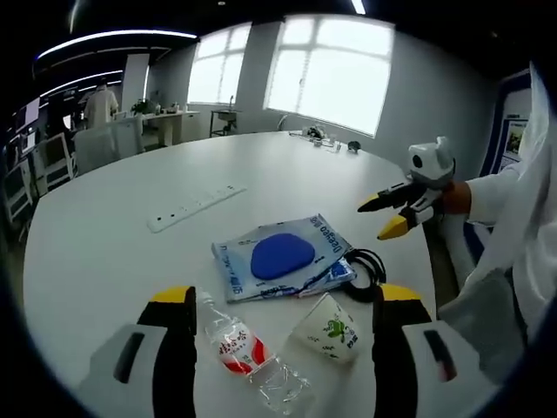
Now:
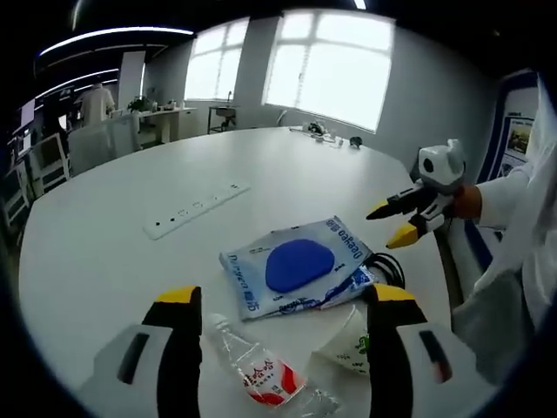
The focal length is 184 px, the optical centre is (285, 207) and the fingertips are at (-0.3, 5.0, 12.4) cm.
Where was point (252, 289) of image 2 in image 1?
[238, 275]
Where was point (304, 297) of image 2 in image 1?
[283, 284]
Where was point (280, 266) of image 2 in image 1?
[265, 256]
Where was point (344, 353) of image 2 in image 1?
[313, 336]
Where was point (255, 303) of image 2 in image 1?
[240, 287]
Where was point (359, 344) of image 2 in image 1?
[327, 327]
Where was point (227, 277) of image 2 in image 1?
[217, 265]
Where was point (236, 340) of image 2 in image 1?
[217, 313]
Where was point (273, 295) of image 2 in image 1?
[256, 281]
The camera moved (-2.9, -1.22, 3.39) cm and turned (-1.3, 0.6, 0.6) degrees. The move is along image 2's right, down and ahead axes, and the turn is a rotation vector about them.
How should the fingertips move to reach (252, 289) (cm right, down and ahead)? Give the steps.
In image 1: (238, 275)
Lens distortion: too large to triangulate
Depth by eye ≈ 22.5 cm
Right of the camera ≈ -4.3 cm
Down from the camera ≈ 10.9 cm
From the fingertips = (right, down, depth) - fingertips = (-4.3, 10.9, 22.5) - (-0.3, 5.0, 12.4) = (-4.0, 5.9, 10.1) cm
Between the fingers? no
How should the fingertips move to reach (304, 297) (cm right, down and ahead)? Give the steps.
In image 1: (283, 284)
Lens distortion: too large to triangulate
Depth by eye ≈ 22.9 cm
Right of the camera ≈ 2.6 cm
Down from the camera ≈ 12.2 cm
From the fingertips = (right, down, depth) - fingertips = (2.6, 12.2, 22.9) - (-0.3, 5.0, 12.4) = (2.9, 7.2, 10.5) cm
Between the fingers? no
